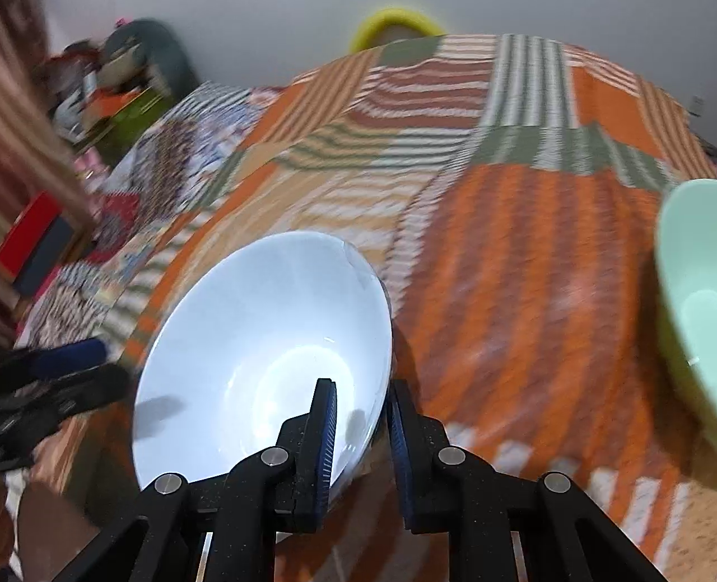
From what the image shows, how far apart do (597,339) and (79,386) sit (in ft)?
0.74

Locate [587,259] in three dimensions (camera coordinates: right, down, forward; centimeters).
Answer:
(11.2, -1.7, 14.2)

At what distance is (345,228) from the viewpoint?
0.22 metres

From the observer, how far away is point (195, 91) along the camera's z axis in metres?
0.71

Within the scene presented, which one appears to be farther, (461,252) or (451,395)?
(461,252)

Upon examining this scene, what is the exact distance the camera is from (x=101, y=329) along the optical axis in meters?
0.28

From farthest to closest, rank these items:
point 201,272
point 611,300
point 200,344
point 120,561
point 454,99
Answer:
point 454,99, point 201,272, point 200,344, point 611,300, point 120,561

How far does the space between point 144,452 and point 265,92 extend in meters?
0.81

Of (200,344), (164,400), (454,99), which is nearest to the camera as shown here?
(164,400)

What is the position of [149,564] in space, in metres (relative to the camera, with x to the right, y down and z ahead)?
(-0.039, 0.050, 0.040)

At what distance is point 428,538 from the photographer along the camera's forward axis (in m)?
0.10

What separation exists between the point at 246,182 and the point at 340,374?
250mm

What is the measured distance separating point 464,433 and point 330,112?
471 millimetres

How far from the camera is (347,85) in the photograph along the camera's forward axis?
482 mm

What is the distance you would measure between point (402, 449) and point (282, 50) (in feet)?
4.95

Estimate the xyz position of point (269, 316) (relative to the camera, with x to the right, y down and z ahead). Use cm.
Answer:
(-4.9, 1.4, 18.5)

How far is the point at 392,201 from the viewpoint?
0.22 m

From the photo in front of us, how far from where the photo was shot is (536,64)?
0.36 metres

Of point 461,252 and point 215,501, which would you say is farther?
point 461,252

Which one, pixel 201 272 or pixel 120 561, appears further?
pixel 201 272

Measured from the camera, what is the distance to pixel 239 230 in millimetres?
269

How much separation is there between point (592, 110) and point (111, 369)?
1.595 feet

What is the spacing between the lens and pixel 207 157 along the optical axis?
634mm
